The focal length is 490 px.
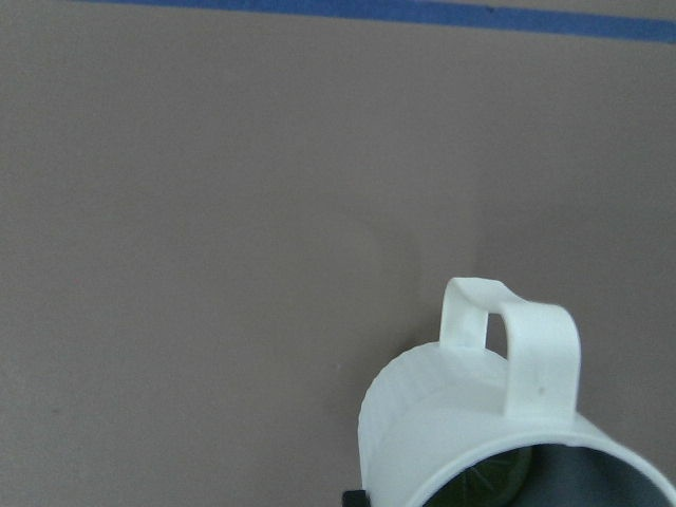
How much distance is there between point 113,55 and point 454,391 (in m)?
0.191

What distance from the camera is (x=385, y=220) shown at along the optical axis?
0.220 meters

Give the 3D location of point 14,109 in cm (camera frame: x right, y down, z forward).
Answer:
(-13.7, -6.2, 20.7)

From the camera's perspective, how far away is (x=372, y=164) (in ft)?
0.715

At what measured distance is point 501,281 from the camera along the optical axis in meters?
0.226

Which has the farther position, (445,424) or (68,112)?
(68,112)

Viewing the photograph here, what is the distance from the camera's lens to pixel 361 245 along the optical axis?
0.220m

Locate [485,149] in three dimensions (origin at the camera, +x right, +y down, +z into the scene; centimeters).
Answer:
(6.6, -4.8, 22.1)

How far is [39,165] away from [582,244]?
243 mm

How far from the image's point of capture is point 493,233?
0.734ft

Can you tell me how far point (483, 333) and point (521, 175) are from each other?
77 mm

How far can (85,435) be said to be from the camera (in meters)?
0.218

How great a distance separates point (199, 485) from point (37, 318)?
103mm

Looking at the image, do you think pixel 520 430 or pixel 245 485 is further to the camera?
pixel 245 485

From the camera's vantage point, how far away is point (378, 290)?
222 mm

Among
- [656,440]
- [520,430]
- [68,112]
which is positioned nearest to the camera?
[520,430]

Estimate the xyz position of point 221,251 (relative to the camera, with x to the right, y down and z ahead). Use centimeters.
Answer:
(-5.2, -0.2, 21.6)

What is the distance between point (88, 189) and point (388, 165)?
0.130 meters

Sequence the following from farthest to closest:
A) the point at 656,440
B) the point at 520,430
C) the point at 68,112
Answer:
the point at 656,440 > the point at 68,112 > the point at 520,430

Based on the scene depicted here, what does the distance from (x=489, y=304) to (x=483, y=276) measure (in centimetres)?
7.1

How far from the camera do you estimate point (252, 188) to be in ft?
0.707

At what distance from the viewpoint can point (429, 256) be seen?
0.730ft

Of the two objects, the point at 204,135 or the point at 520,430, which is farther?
the point at 204,135
